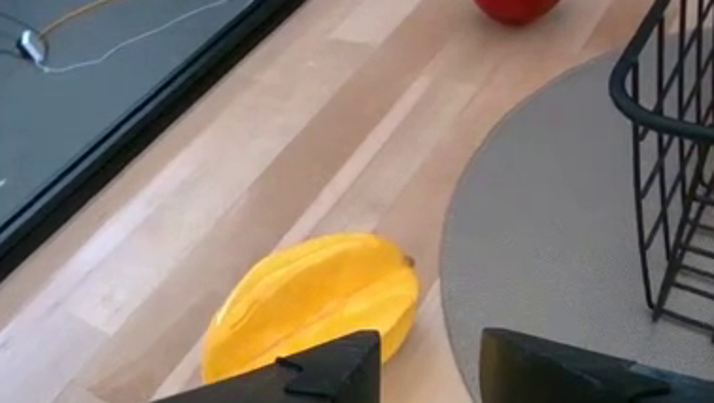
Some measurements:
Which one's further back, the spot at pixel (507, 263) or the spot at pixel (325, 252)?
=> spot at pixel (507, 263)
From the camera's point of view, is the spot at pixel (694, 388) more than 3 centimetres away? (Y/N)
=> Y.
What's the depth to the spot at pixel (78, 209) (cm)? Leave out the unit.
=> 41.2
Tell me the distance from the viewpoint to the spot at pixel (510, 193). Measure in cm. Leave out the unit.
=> 35.8
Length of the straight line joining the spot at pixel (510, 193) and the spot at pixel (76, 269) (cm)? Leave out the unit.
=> 27.2
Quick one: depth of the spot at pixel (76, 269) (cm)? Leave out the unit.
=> 38.6
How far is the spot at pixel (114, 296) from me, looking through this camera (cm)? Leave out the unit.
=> 37.0
